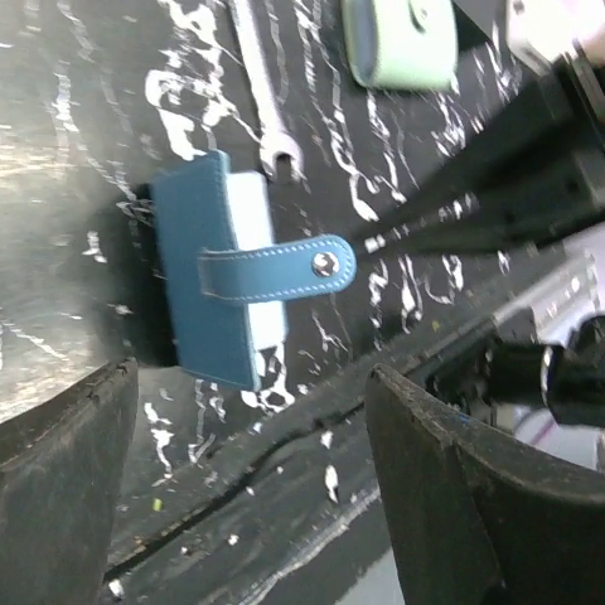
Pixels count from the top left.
Say the depth of the small blue folding card holder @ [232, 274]. No need to be exact. Tell me briefly.
It's roughly 22 cm from the lens.

gripper to the wrench: go left or go right? Tell me briefly.
Right, no doubt.

Is the small blue folding card holder on the gripper's line, within 2.5 cm? Reply YES or NO.
NO

